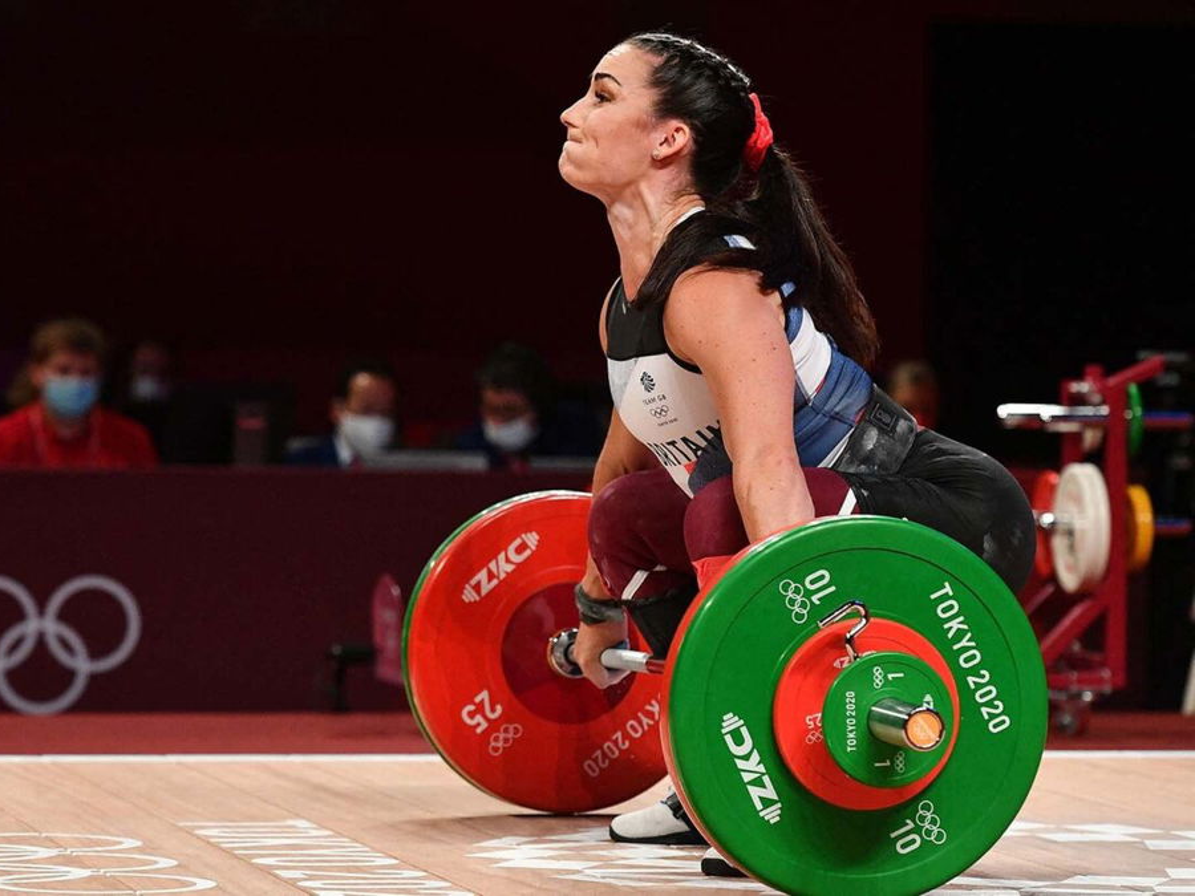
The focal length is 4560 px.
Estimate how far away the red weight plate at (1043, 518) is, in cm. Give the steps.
Endpoints: (1046, 469), (1040, 579)
True size: about 27.5 cm
Size in pixels = sqrt((1046 - 1040)^2 + (579 - 469)^2) = 110 px
Depth = focal length * true size / size in pixels = 4560 * 27.5 / 110 = 1140.0 cm
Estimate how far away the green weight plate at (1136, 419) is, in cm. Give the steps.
Endpoints: (1136, 383), (1136, 455)
True size: about 17.9 cm
Size in pixels = 455 - 383 = 72 px
Depth = focal length * true size / size in pixels = 4560 * 17.9 / 72 = 1133.7 cm
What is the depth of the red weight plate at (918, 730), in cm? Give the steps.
Endpoints: (868, 617), (868, 810)
True size: about 23.8 cm
Size in pixels = 810 - 617 = 193 px
Depth = focal length * true size / size in pixels = 4560 * 23.8 / 193 = 562.3 cm
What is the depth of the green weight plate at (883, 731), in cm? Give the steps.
Endpoints: (887, 652), (887, 788)
True size: about 16.7 cm
Size in pixels = 788 - 652 = 136 px
Depth = focal length * true size / size in pixels = 4560 * 16.7 / 136 = 559.9 cm
